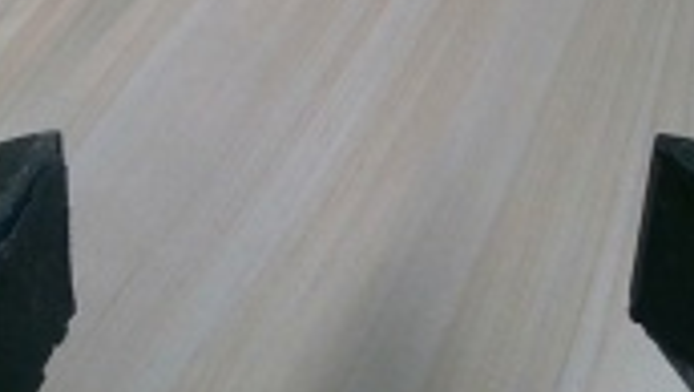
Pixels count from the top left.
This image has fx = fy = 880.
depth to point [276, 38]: 19.7 cm
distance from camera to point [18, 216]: 7.7 cm
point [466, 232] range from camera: 17.9 cm
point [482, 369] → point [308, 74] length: 7.3 cm
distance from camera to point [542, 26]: 20.6 cm
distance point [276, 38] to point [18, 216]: 12.6 cm
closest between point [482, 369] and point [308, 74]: point [482, 369]
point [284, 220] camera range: 17.6 cm
